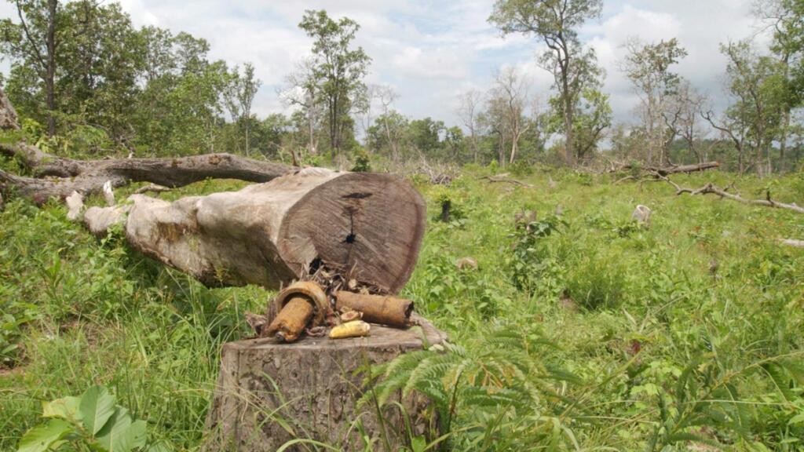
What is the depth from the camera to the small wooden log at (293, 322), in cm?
188.8
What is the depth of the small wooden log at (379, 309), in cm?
209.0
